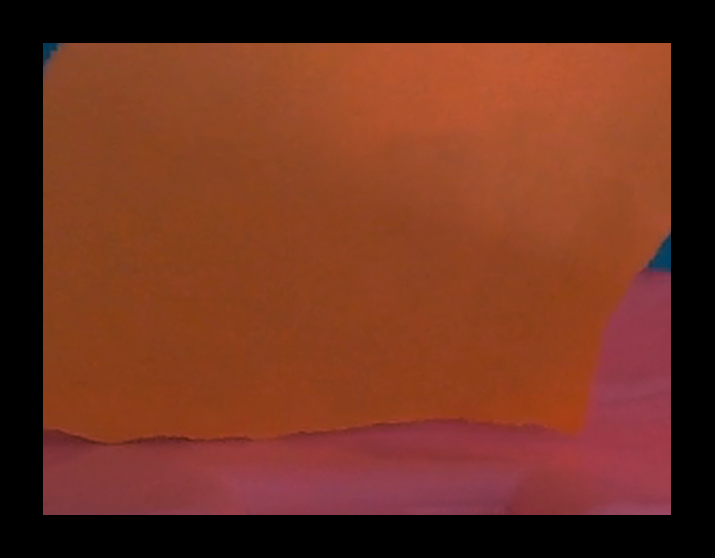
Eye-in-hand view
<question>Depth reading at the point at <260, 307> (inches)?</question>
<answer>Its depth is about 3.2 inches.</answer>
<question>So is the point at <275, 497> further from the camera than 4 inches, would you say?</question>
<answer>No.</answer>
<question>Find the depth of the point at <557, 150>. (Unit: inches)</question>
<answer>The depth is 3.2 inches.</answer>
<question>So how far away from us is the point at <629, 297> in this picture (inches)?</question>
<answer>Depth: 3.7 inches.</answer>
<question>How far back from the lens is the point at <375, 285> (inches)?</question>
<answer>About 3.2 inches.</answer>
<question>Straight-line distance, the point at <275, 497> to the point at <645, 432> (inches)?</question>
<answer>Estimated: 1.7 inches.</answer>
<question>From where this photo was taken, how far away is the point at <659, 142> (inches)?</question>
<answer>The depth is 3.2 inches.</answer>
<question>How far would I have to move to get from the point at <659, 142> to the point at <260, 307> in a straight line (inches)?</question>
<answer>Approximately 1.7 inches.</answer>
